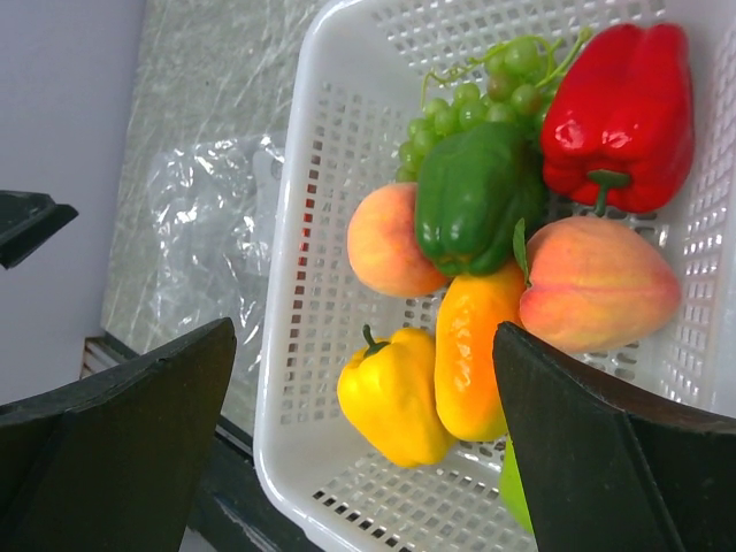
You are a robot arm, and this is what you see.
Tell me the gap between the fingertips and the white basket near (369,51). Tell me briefly. Looks like 9.6 in.
Give the along-axis distance from the fingertip plane to the green pepper near (481,183). Tell me briefly. The green pepper near (481,183) is 4.4 in ahead.
How far do the fingertips need to slide left or right to match up with the green pepper near (481,183)? Tell me briefly. Close to 2.4 in to the right.
